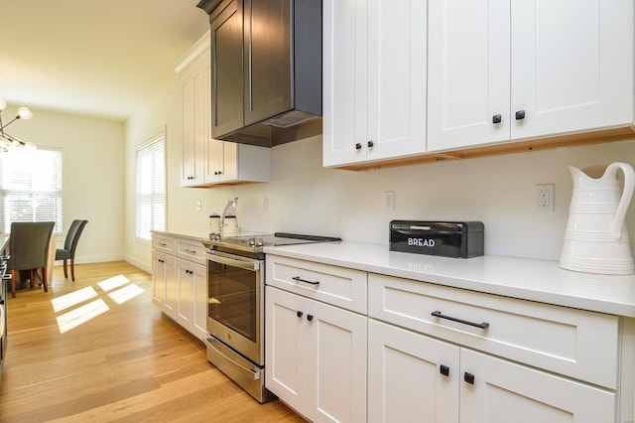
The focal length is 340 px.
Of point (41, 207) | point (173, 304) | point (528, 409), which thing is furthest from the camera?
point (41, 207)

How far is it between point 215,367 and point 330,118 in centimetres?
184

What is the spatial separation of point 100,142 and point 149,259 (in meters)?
2.80

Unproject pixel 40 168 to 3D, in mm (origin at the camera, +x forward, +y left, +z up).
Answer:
(6137, 4961, 772)

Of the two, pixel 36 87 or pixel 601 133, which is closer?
pixel 601 133

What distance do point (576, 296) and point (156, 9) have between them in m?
3.56

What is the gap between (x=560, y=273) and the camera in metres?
1.13

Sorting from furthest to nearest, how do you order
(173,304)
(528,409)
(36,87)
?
(36,87) → (173,304) → (528,409)

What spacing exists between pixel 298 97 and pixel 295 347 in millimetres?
1303

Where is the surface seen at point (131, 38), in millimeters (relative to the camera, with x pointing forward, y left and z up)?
(3514, 1906, 1774)

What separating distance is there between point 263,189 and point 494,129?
215cm

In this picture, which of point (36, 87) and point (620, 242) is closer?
point (620, 242)

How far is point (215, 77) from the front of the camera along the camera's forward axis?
2.67 metres

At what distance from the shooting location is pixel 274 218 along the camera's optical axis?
2.95 meters

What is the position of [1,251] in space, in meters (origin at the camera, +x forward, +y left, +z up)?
(2.16, 1.99, -0.25)

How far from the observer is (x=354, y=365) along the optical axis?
1.42 m

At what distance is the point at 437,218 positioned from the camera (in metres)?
1.77

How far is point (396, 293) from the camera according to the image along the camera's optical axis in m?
1.28

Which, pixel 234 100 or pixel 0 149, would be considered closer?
pixel 234 100

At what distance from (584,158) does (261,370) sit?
184 centimetres

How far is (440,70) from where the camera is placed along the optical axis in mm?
1402

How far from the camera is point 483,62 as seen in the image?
1278mm

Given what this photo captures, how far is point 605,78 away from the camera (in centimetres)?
102
